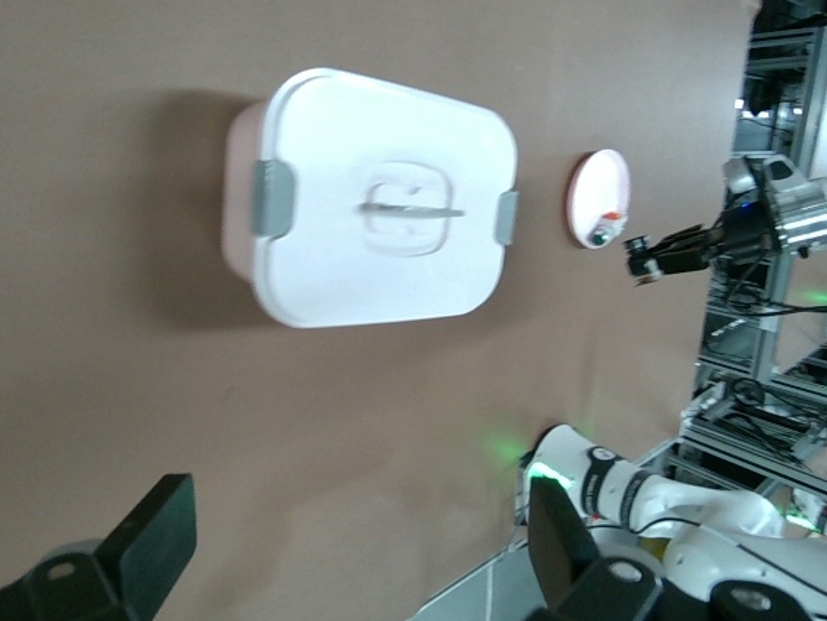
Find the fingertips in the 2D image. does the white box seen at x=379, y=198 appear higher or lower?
In the 2D image, the white box seen at x=379, y=198 appears higher than the fingertips.
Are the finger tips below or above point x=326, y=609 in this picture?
The finger tips appear above point x=326, y=609 in the picture.
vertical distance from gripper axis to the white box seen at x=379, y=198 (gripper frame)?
Estimate: 12.1 centimeters up.
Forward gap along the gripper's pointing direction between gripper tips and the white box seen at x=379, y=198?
Around 41.2 centimeters forward.
